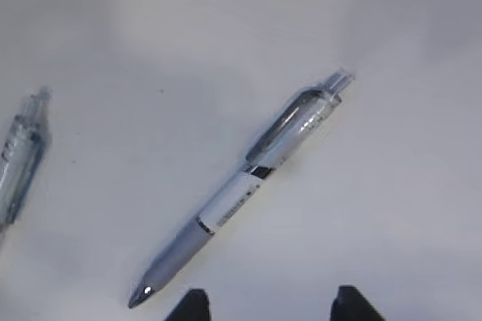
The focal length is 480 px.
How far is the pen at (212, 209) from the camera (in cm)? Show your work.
Real span ≈ 14.7 cm
Opposite edges: (131, 295), (345, 71)
Span in pixels = √((345 − 131)² + (295 − 71)²) = 310 px
Depth = focal length × real span ÷ span in pixels = 480 × 14.7 ÷ 310 = 22.8 cm
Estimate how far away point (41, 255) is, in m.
0.23
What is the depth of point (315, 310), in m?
0.24
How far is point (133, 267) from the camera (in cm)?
23.3
